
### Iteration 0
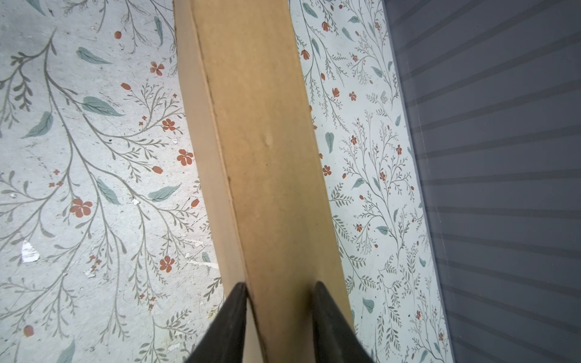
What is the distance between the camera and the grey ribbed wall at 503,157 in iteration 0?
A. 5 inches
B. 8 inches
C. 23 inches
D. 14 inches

D.

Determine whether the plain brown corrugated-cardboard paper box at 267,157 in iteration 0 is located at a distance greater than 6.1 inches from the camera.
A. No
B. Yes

A.


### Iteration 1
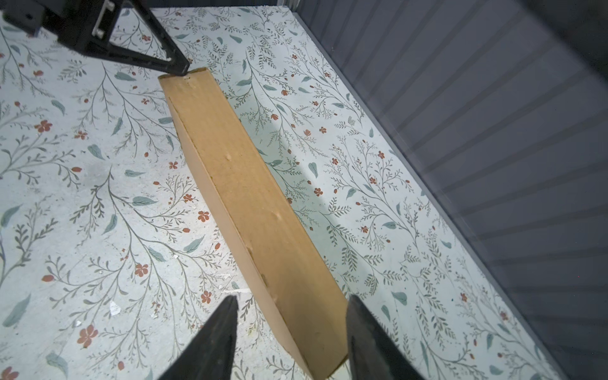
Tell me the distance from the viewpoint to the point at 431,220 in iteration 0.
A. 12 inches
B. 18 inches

B.

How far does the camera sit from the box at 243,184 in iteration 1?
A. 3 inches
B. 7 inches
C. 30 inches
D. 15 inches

B.

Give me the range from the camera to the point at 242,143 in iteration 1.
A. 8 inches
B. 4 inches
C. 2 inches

A.

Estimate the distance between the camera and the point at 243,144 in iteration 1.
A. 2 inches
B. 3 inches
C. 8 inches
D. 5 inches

C.

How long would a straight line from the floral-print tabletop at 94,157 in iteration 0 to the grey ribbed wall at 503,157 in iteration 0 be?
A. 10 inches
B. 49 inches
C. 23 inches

C.

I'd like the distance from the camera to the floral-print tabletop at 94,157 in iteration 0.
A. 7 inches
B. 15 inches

A.

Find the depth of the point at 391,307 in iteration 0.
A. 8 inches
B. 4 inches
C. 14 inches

C.

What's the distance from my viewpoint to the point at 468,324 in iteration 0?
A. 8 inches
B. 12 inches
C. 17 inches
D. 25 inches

C.

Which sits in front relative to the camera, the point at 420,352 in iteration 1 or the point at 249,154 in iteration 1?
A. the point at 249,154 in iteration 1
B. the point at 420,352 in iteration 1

A.

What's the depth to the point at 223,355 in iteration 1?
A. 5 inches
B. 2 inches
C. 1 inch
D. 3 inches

D.

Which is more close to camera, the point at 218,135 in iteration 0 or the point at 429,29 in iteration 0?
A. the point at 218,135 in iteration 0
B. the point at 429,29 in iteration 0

A.

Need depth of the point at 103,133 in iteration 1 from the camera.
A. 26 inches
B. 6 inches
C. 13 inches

C.

